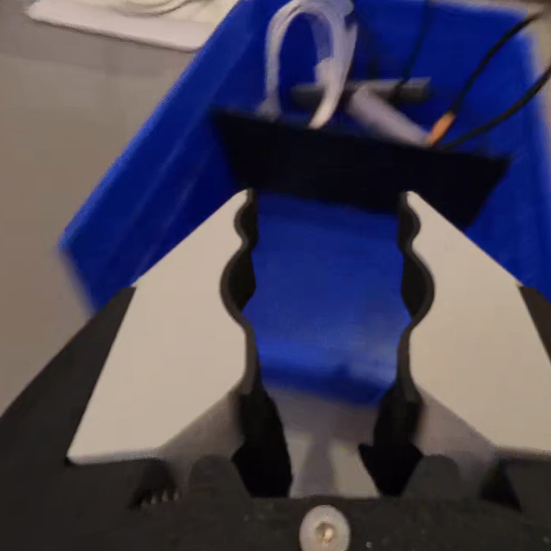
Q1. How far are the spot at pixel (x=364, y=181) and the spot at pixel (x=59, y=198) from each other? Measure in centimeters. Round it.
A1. It's about 23 cm.

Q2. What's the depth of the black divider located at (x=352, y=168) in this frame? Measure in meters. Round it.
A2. It's roughly 0.28 m from the lens.

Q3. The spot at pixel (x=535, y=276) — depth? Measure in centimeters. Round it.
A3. About 19 cm.

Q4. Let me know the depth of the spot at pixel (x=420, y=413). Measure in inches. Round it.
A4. About 3 in.

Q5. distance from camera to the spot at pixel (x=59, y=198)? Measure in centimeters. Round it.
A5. That's 35 cm.

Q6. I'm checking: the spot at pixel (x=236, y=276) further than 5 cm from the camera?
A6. yes

